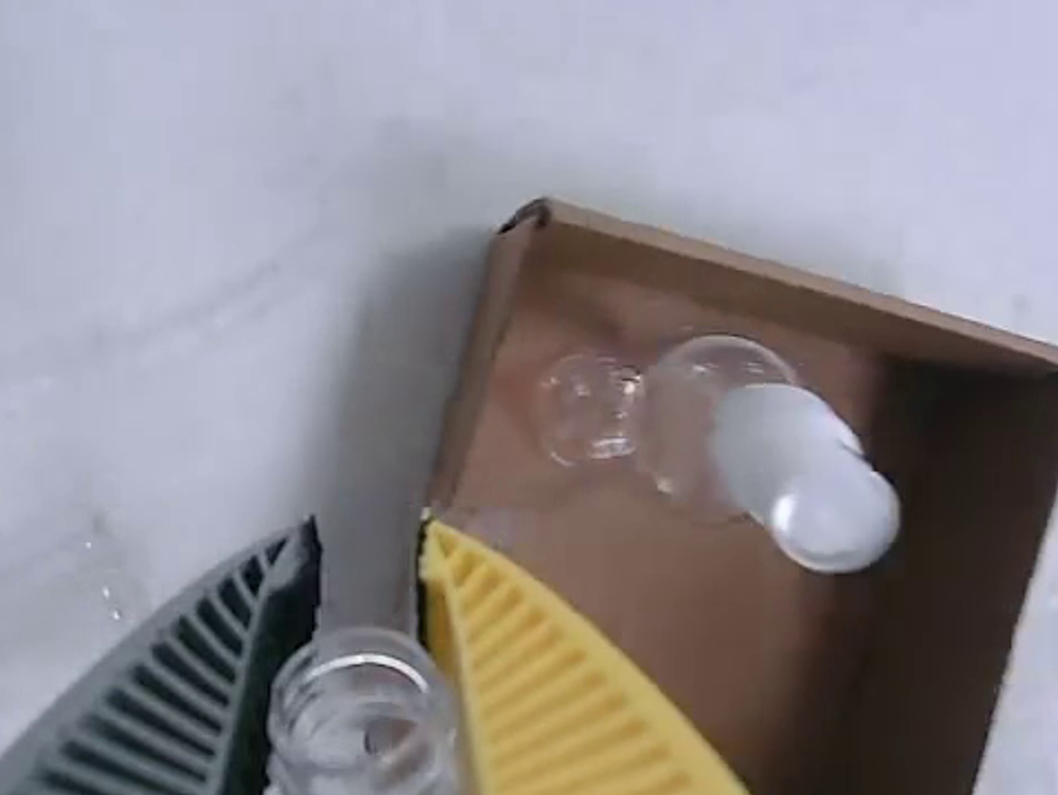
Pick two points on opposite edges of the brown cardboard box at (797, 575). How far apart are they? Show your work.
Real size ≈ 16.4 cm
Opposite edges: (437, 471), (1009, 636)
Size in the image = √((1009 − 437)² + (636 − 471)²) = 595 px
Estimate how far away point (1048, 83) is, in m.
0.311
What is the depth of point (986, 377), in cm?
29.8
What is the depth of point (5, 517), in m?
0.271
